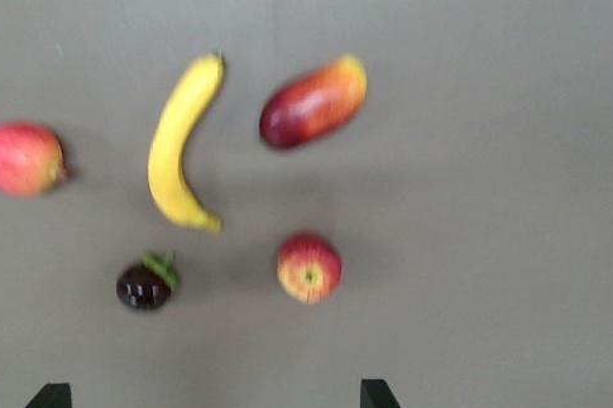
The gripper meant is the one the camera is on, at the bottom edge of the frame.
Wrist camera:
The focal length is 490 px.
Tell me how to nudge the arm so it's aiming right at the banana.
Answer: left 4.0 cm and up 15.8 cm
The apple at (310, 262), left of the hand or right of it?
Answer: right
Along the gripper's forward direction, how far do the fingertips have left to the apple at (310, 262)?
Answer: 35.1 cm
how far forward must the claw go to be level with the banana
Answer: 34.0 cm
